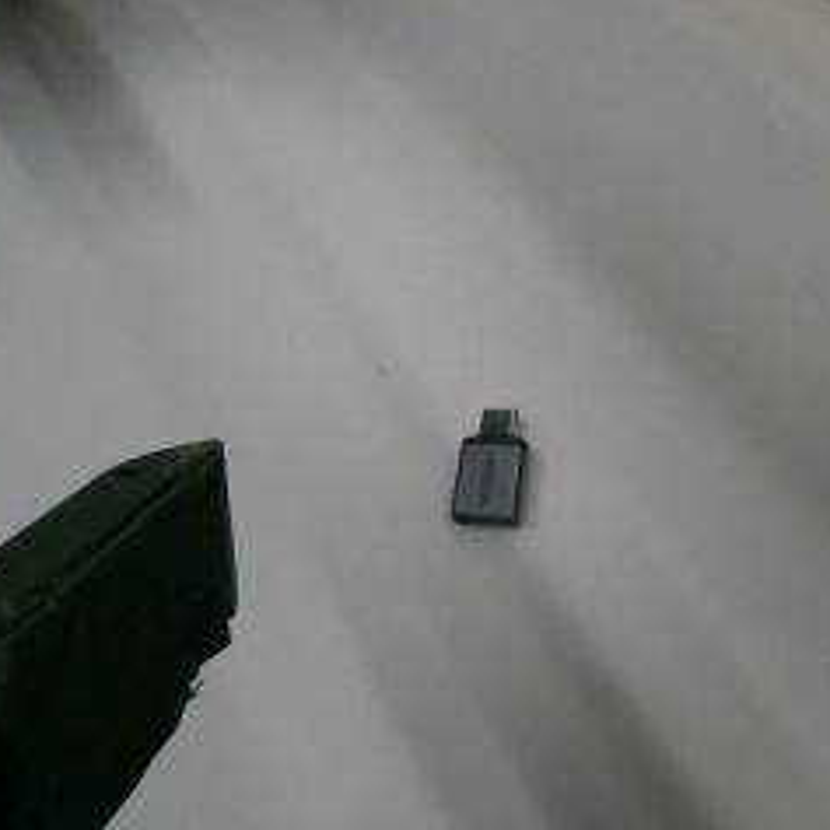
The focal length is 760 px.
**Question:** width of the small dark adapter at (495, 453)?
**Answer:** Probably around 14 mm.

